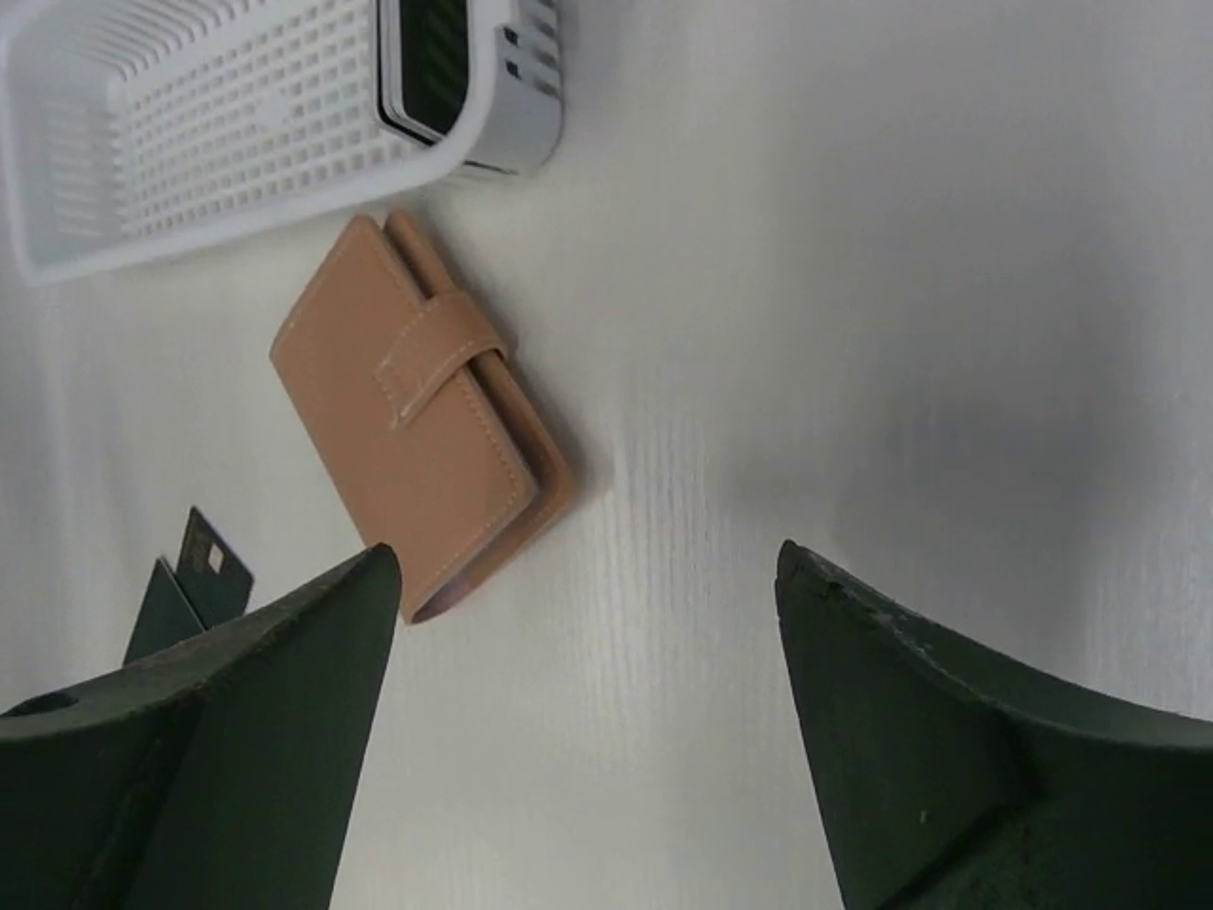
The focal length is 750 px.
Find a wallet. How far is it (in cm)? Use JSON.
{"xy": [448, 469], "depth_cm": 20.3}
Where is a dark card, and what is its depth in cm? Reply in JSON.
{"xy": [213, 577], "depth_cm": 31.9}
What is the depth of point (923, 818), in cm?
8.3
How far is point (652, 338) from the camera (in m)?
0.186
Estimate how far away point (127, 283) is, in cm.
33.8
